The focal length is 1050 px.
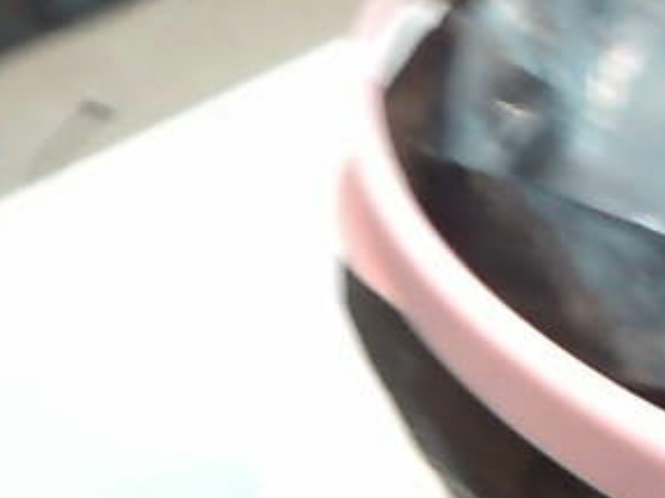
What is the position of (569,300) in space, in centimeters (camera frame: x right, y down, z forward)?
(3.6, 0.8, 15.7)

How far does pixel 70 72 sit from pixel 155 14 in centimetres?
28.6

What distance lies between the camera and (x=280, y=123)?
73.4 cm

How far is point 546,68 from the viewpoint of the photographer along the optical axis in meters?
0.17

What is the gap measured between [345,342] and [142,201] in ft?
0.70

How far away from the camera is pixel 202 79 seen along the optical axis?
7.816 ft

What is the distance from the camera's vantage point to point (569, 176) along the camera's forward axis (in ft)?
0.57

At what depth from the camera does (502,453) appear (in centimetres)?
16.5

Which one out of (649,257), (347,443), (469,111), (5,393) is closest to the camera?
(649,257)

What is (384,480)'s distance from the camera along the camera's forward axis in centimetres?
47.8

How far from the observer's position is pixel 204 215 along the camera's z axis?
0.67m

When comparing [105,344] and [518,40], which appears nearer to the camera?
[518,40]

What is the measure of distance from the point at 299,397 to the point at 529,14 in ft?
1.24

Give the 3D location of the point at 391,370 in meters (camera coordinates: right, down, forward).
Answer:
(0.010, 0.021, 0.185)

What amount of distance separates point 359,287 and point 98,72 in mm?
2450

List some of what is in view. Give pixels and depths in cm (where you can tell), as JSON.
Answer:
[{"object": "table", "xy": [132, 388], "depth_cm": 56.7}, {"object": "ring lid", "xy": [525, 411]}]

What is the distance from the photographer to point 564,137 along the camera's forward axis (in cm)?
17.5

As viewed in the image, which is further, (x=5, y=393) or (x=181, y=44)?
(x=181, y=44)
